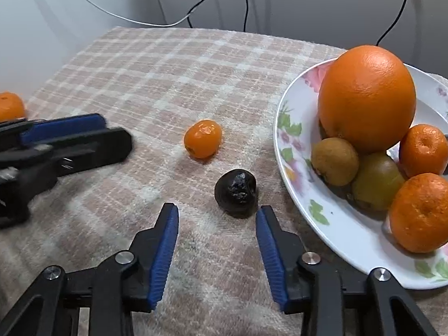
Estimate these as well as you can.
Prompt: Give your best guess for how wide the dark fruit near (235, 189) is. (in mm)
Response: About 25 millimetres

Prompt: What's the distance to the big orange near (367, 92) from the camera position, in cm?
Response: About 10.9 centimetres

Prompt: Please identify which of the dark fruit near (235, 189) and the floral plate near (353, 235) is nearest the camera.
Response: The floral plate

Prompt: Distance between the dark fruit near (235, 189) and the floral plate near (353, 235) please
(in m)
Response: About 0.068 metres

